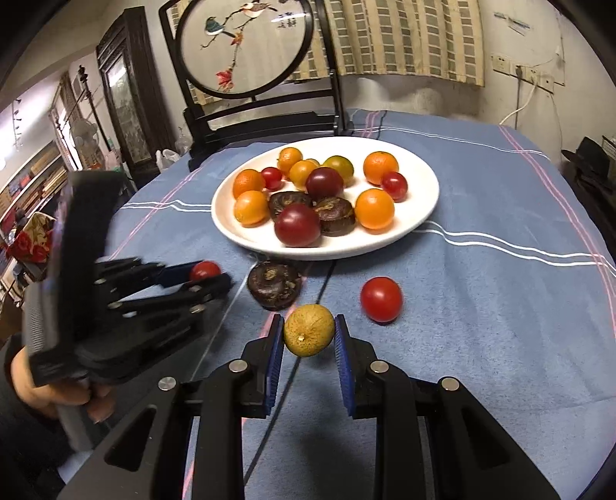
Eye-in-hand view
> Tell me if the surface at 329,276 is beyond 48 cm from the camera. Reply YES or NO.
NO
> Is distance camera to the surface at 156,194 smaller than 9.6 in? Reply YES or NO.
NO
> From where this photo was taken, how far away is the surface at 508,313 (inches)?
Approx. 5.2 in
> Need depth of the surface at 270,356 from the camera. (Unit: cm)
Approx. 8.6 cm
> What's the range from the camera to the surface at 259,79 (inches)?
Approx. 31.9 in
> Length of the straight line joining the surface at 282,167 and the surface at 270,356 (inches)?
Approx. 10.3 in
